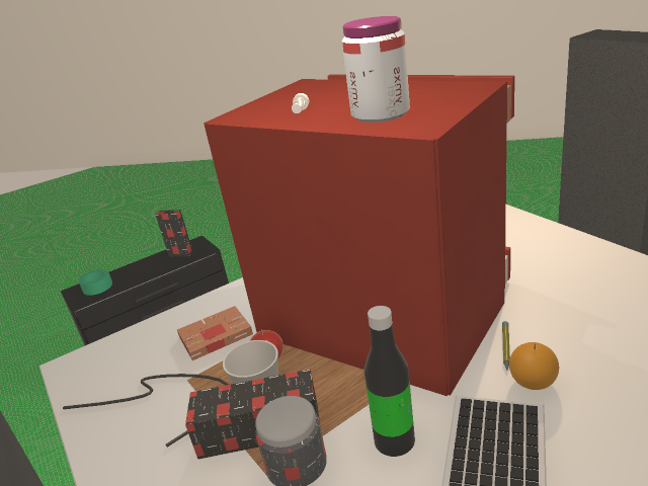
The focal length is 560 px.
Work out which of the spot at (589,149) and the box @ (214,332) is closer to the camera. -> The box @ (214,332)
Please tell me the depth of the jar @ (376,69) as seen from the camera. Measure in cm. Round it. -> Approximately 74 centimetres
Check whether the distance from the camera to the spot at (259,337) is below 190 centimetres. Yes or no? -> Yes
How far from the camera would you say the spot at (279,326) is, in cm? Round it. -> Approximately 104 centimetres
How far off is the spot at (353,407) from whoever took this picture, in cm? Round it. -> Approximately 89 centimetres
